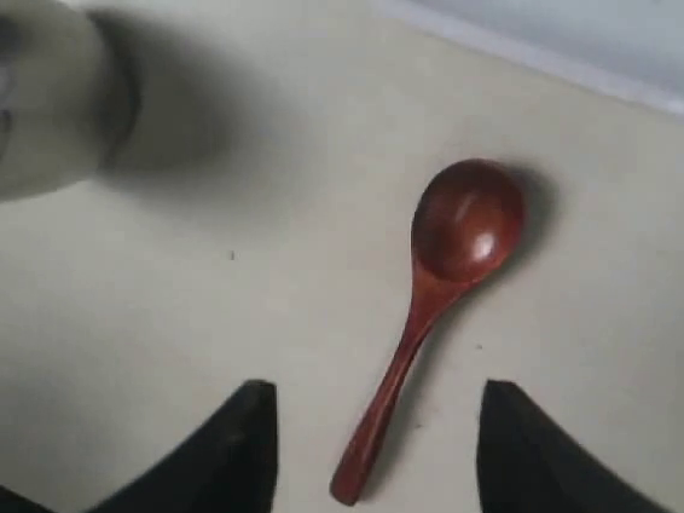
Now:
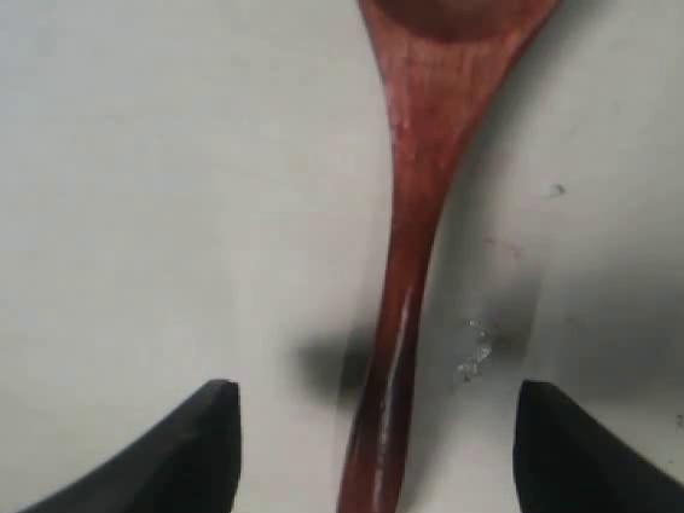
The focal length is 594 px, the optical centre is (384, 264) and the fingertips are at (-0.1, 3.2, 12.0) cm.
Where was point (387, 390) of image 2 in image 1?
[378, 415]
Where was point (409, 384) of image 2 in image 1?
[388, 417]
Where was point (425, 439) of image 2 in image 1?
[389, 454]
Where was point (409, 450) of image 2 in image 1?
[379, 458]
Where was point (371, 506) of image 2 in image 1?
[353, 477]
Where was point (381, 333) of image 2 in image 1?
[382, 386]
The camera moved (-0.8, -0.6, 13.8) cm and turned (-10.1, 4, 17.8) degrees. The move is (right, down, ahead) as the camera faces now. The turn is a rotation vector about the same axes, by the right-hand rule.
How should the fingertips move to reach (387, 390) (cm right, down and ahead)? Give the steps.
Same point in image 1: (378, 415)
Lens distortion: small
Corrected for the turn = (378, 415) rotated by (10.1, -4, -17.8) degrees = (367, 310)
Parallax in y = 310 - 390 = -80 px
Pixels from centre = 310 - 264 = 46 px
Depth = (focal length * move down - pixels from centre * move ahead) / parallax = (594 * (-0.6) - 46 * 13.8) / (-80) = (-356.4 - 634.8) / (-80) = -991.2 / (-80) = 12.4 cm
Right of the camera = (x - centre x) * depth / focal length = (387 - 384) * 12.4 / 594 = 0.1 cm
Down from the camera = (y - centre y) * depth / focal length = (390 - 264) * 12.4 / 594 = 2.6 cm
From the fingertips = (right, down, depth) - fingertips = (0.1, 2.6, 12.4) - (-0.1, 3.2, 12.0) = (0.2, -0.6, 0.4) cm
Is that point where the fingertips would close? maybe
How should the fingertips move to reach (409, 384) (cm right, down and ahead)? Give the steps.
Same point in image 1: (388, 417)
Lens distortion: small
Corrected for the turn = (388, 417) rotated by (10.1, -4, -17.8) degrees = (377, 309)
Parallax in y = 309 - 384 = -75 px
Pixels from centre = 309 - 264 = 45 px
Depth = (focal length * move down - pixels from centre * move ahead) / parallax = (594 * (-0.6) - 45 * 13.8) / (-75) = (-356.4 - 621) / (-75) = -977.4 / (-75) = 13.0 cm
Right of the camera = (x - centre x) * depth / focal length = (409 - 384) * 13.0 / 594 = 0.5 cm
Down from the camera = (y - centre y) * depth / focal length = (384 - 264) * 13.0 / 594 = 2.6 cm
From the fingertips = (right, down, depth) - fingertips = (0.5, 2.6, 13.0) - (-0.1, 3.2, 12.0) = (0.6, -0.6, 1.0) cm
Is that point where the fingertips would close? maybe
